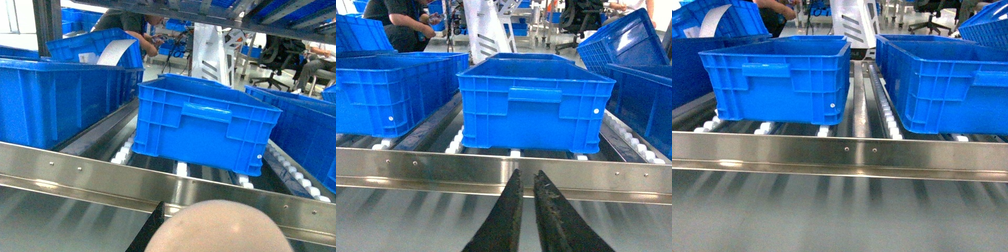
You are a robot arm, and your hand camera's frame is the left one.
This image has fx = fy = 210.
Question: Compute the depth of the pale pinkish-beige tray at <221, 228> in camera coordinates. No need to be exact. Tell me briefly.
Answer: Depth: 8 cm.

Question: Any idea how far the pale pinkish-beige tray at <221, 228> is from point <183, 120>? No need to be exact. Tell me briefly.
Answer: Best guess: 40 cm.

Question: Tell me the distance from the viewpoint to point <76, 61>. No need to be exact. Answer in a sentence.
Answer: It's roughly 91 cm from the lens.

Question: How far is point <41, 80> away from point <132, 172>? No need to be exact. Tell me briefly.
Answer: About 24 cm apart.

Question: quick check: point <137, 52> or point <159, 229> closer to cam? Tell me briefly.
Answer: Closer: point <159, 229>

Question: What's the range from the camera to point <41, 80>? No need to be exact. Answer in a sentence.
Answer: I'd estimate 40 cm.

